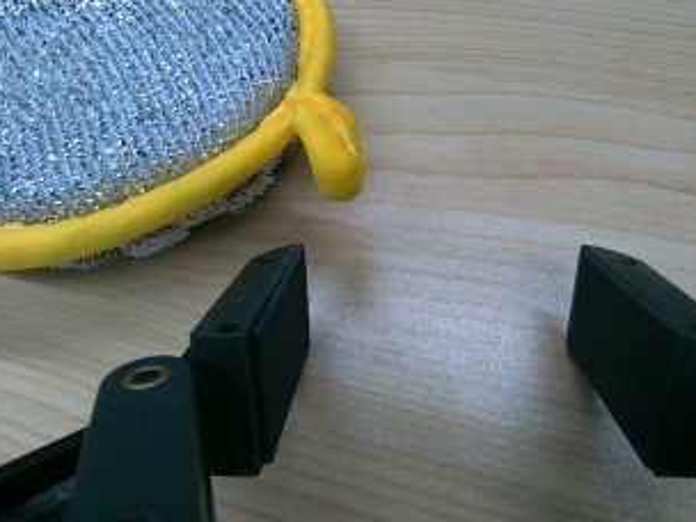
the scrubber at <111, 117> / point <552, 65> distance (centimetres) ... 12.1
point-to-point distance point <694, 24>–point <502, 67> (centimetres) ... 6.8
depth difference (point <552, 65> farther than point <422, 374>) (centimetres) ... 3.8
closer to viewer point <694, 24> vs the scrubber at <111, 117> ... scrubber at <111, 117>
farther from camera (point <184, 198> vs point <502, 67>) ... point <502, 67>
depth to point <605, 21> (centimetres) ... 15.3
